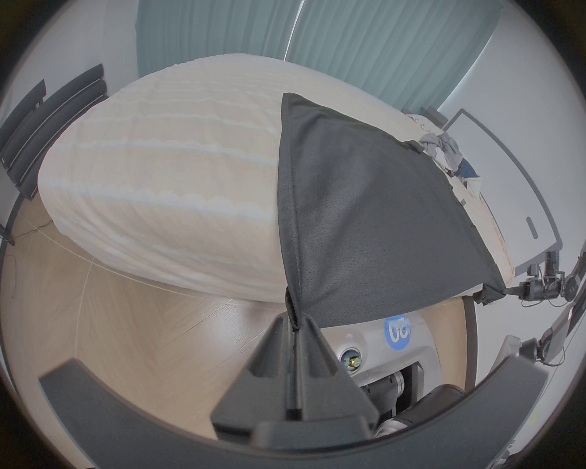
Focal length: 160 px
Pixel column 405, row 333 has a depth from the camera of 29.5 cm.
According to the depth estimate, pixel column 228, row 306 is 46.1 cm from the camera.
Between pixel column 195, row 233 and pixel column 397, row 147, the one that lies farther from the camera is pixel column 397, row 147.
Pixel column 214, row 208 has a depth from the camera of 14.2 cm.
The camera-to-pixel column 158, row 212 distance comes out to 13.0 cm.
